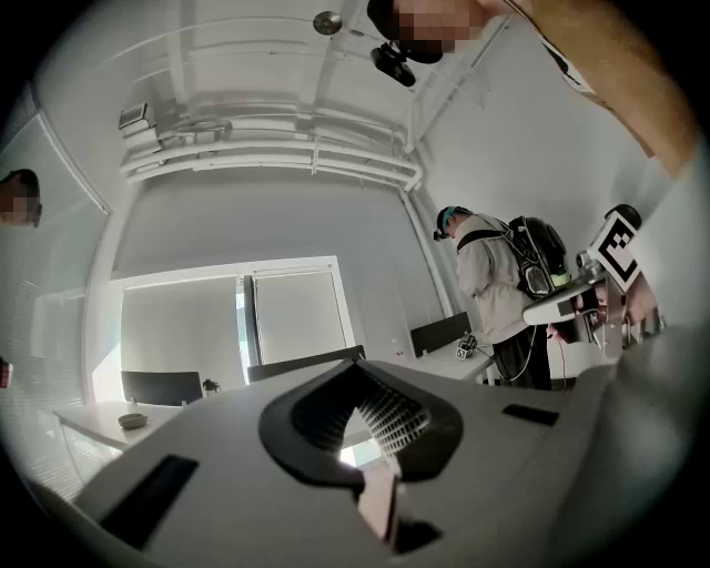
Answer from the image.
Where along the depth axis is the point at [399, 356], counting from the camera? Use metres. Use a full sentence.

Relative to the camera, the point at [399, 356] sits at a depth of 1.20 m.

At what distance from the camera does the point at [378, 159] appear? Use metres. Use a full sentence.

Judging by eye, the point at [378, 159] is 1.60 m from the camera.

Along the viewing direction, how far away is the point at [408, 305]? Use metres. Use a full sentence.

From the viewpoint of this photo, the point at [408, 305] is 1.55 m away.

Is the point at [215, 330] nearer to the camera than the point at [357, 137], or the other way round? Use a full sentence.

The nearer to the camera, of the point at [357, 137] and the point at [215, 330], is the point at [215, 330].

